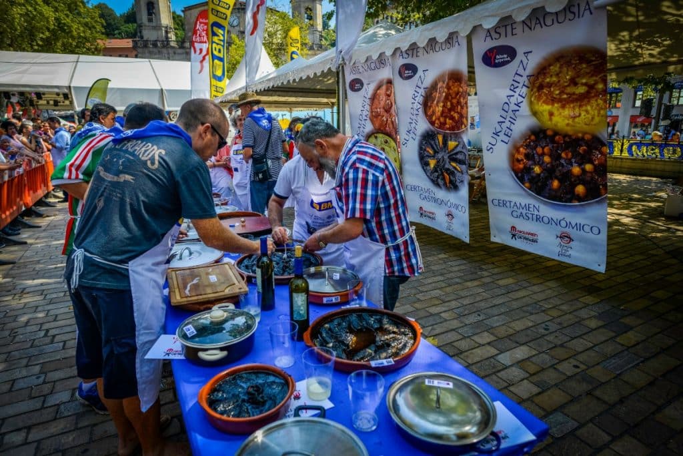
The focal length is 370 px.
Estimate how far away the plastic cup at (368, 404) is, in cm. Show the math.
Edge pixels: (366, 369), (366, 432)
Actual span ≈ 21.8 cm
Span in the image = 432 - 369 = 63 px
Depth = focal length · actual span / span in the image = 370 · 21.8 / 63 = 128.0 cm
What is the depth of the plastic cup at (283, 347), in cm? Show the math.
Edge pixels: (279, 319), (285, 368)
Actual span ≈ 21.1 cm
Span in the image = √((285 - 279)² + (368 - 319)²) = 49 px
Depth = focal length · actual span / span in the image = 370 · 21.1 / 49 = 159.3 cm
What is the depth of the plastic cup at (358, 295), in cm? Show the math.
Edge pixels: (361, 282), (361, 306)
Actual span ≈ 13.6 cm
Span in the image = 306 - 282 = 24 px
Depth = focal length · actual span / span in the image = 370 · 13.6 / 24 = 209.7 cm
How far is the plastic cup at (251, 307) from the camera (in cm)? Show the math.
Edge pixels: (252, 290), (257, 321)
Actual span ≈ 17.2 cm
Span in the image = √((257 - 252)² + (321 - 290)²) = 31 px
Depth = focal length · actual span / span in the image = 370 · 17.2 / 31 = 205.3 cm
